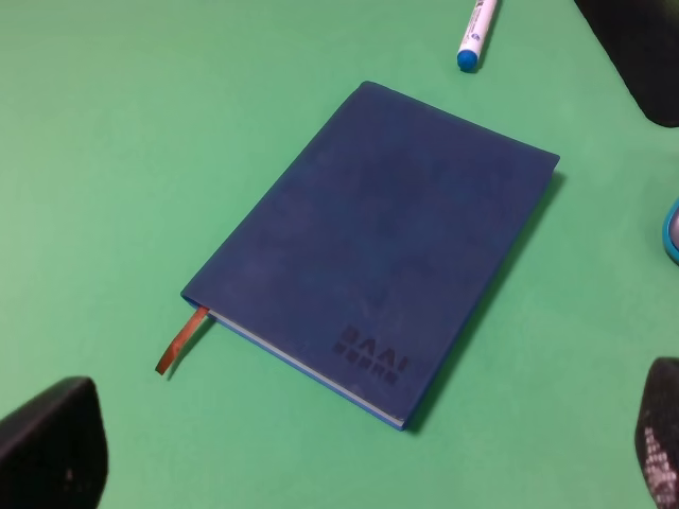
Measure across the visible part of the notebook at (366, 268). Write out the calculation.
Physical size: about 15.3 cm
Endpoints: (257, 204), (463, 326)
Size in pixels = sqrt((463 - 257)^2 + (326 - 204)^2) = 239 px
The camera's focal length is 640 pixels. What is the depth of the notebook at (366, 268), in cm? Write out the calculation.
Distance from the camera = focal length * physical size / size in pixels = 640 * 15.3 / 239 = 41.0 cm
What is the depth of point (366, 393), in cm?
34.9
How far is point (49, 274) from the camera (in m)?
0.407
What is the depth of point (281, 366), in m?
0.370
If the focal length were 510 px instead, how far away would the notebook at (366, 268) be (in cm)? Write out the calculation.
Distance from the camera = focal length * physical size / size in pixels = 510 * 15.3 / 239 = 32.6 cm
